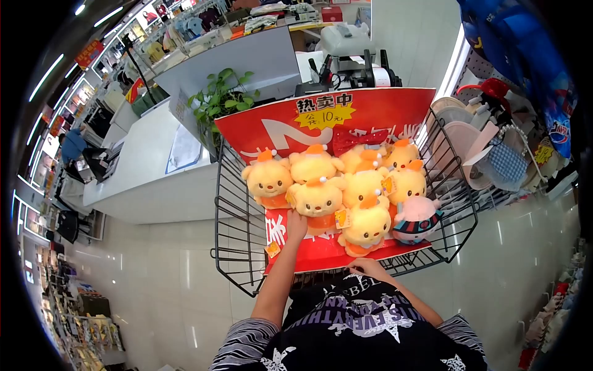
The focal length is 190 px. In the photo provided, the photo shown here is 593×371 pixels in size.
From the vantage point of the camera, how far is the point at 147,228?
156.6cm

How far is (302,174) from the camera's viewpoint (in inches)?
21.59

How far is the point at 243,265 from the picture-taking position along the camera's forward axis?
5.178 feet

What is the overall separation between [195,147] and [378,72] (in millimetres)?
758

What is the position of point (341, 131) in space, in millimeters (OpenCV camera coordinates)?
(106, -174, 501)

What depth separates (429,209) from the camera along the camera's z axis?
0.450 meters

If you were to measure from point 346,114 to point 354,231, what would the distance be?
302 mm

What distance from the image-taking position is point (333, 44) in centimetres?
62.7

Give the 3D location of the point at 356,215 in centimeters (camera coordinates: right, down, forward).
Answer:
(14.1, 5.4, 48.5)

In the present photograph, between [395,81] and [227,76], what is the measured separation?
1.718 ft

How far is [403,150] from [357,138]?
17.0cm

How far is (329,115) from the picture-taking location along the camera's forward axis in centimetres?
44.1

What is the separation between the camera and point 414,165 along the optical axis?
1.690ft

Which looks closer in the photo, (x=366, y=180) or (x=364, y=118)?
(x=366, y=180)

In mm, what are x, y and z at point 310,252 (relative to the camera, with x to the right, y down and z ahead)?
(24, 200, 641)

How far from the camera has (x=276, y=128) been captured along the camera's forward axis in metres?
0.466

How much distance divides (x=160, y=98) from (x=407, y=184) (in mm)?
2724

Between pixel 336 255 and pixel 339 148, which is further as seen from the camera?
pixel 336 255

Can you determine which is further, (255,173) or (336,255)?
(336,255)

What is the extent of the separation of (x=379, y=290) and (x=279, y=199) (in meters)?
0.440

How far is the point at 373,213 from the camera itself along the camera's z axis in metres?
0.472
